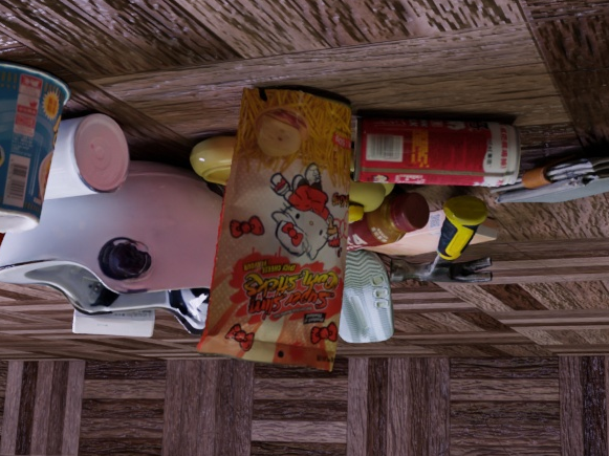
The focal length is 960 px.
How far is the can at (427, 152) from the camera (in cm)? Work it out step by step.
Edges: (354, 148), (520, 155)
Physical size ≈ 13.7 cm
Apparent size = √((520 - 354)² + (155 - 148)²) = 166 px
Distance from the camera = focal length × physical size / apparent size = 960 × 13.7 / 166 = 79.2 cm
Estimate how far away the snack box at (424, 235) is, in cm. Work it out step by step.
Edges: (351, 248), (494, 220)
Physical size ≈ 17.7 cm
Apparent size = √((494 - 351)² + (248 - 220)²) = 146 px
Distance from the camera = focal length × physical size / apparent size = 960 × 17.7 / 146 = 116.4 cm
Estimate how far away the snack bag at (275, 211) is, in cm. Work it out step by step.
Edges: (310, 92), (264, 361)
Physical size ≈ 21.2 cm
Apparent size = √((310 - 264)² + (361 - 92)²) = 273 px
Distance from the camera = focal length × physical size / apparent size = 960 × 21.2 / 273 = 74.5 cm
